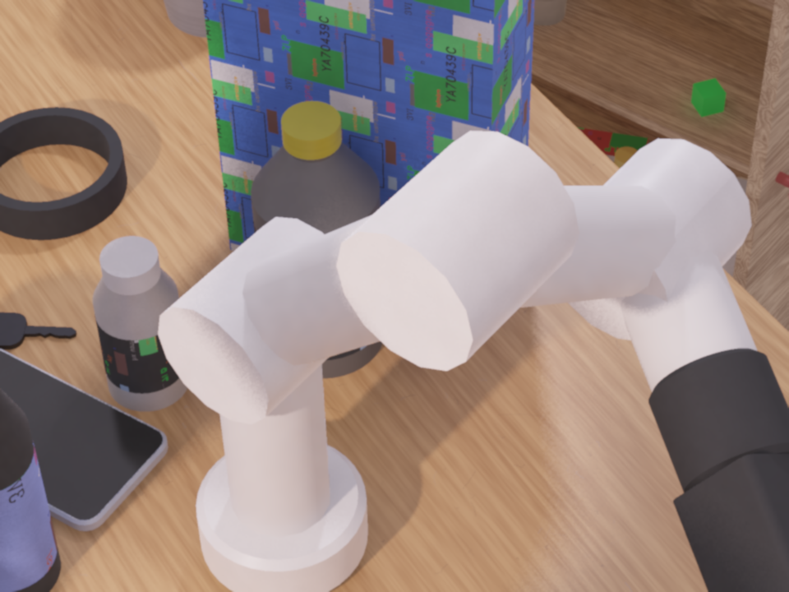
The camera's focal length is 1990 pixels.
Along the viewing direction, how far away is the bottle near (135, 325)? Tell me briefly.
Approximately 40.4 inches.

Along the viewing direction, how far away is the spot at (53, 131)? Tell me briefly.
Approximately 47.9 inches.

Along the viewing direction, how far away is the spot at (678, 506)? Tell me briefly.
Approximately 33.6 inches.

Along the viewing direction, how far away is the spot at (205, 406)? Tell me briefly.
Approximately 42.4 inches.

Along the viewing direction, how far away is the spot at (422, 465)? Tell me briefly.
Approximately 41.2 inches.

